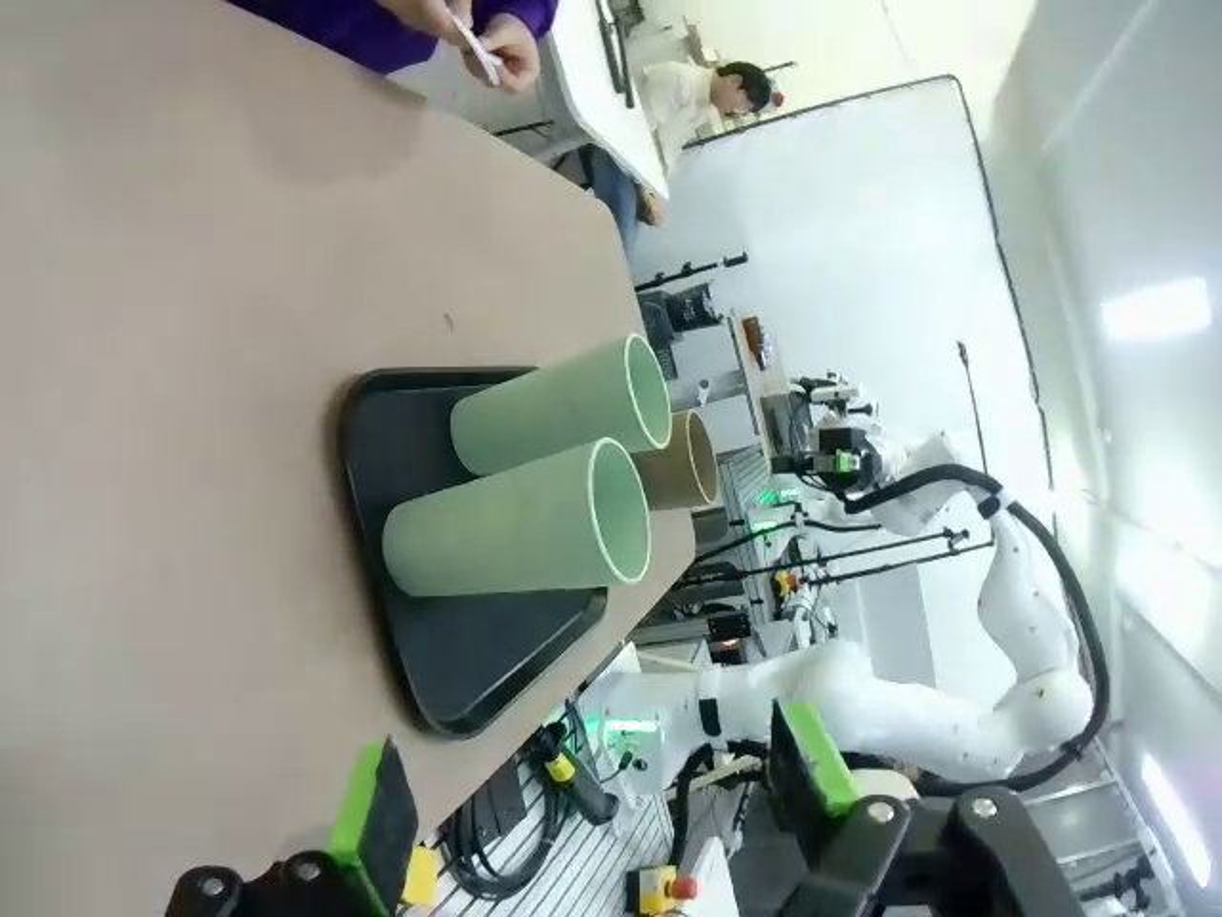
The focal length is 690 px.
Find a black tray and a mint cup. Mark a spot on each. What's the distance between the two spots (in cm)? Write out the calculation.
Black tray: at (464, 654), depth ≈ 48.3 cm
Mint cup: at (558, 520), depth ≈ 37.3 cm
Offset in the image plane ≈ 13.1 cm
Depth offset = 48.3 - 37.3 = 11.0 cm
Straight-line distance = √(offset in the image plane² + depth offset²) = √(13.1² + 11.0²) = 17.1 cm
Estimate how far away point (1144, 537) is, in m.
2.86
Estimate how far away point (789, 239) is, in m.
3.23
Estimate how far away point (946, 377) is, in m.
3.14
